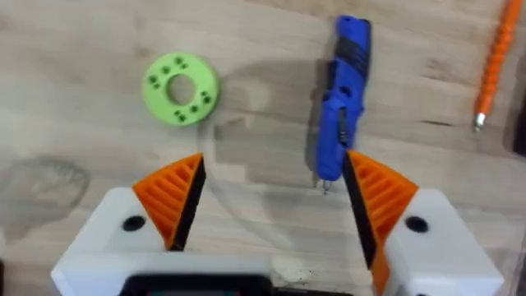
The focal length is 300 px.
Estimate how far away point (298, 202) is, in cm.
42.7
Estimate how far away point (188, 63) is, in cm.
36.2
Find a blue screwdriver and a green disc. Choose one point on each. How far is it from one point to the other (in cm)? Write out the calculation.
Blue screwdriver: at (342, 102), depth ≈ 36.6 cm
Green disc: at (176, 64), depth ≈ 36.3 cm
Gap in the image plane ≈ 20.6 cm
Depth gap = 36.6 - 36.3 = 0.3 cm
Straight-line distance = sqrt(gap in the image plane^2 + depth gap^2) = sqrt(20.6^2 + 0.3^2) = 20.6 cm
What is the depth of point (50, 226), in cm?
40.4
